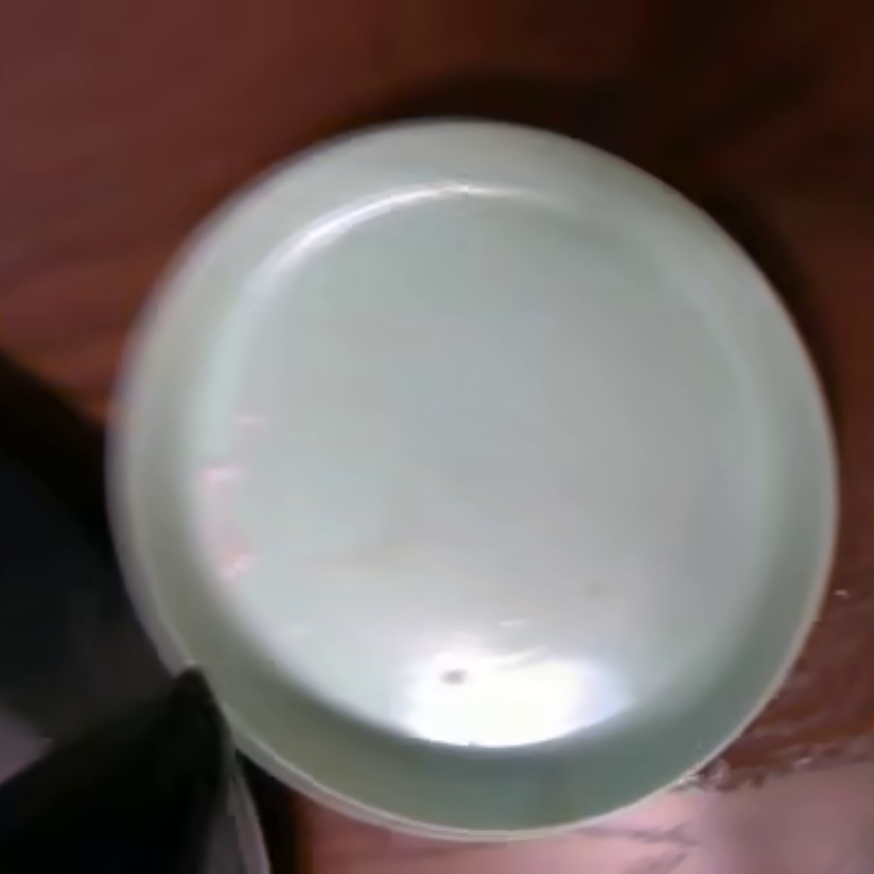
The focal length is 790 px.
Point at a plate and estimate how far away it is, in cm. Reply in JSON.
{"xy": [474, 462], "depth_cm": 22.4}
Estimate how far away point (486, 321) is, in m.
0.216
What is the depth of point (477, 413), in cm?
22.1
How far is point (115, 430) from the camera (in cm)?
25.2
